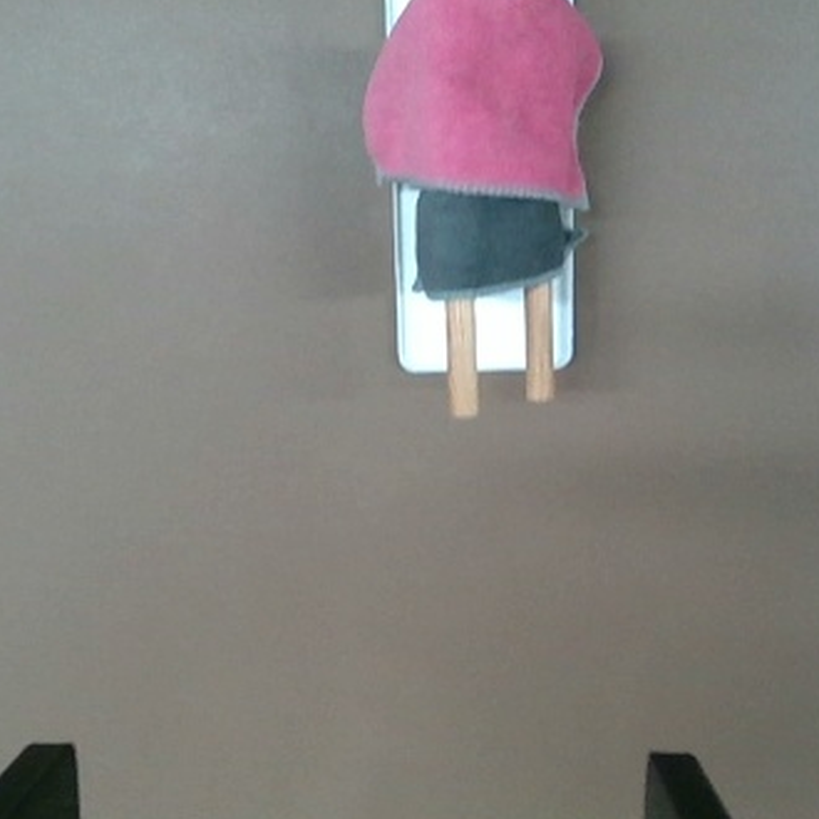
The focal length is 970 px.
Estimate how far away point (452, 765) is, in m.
0.668
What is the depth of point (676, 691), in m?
0.647
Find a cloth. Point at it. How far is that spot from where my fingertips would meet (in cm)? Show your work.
Where the fingertips would meet: at (364, 801), depth ≈ 16.4 cm
Cloth: at (485, 73), depth ≈ 43.3 cm
Forward = object depth - fingertip depth = 43.3 - 16.4 = 26.9 cm
Right of the fingertips ≈ 3.8 cm
Down from the fingertips ≈ -22.7 cm
Straight-line distance = √(forward² + right² + down²) = √(26.9² + 3.8² + (-22.7)²) = 35.4 cm
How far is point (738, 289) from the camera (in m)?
0.580
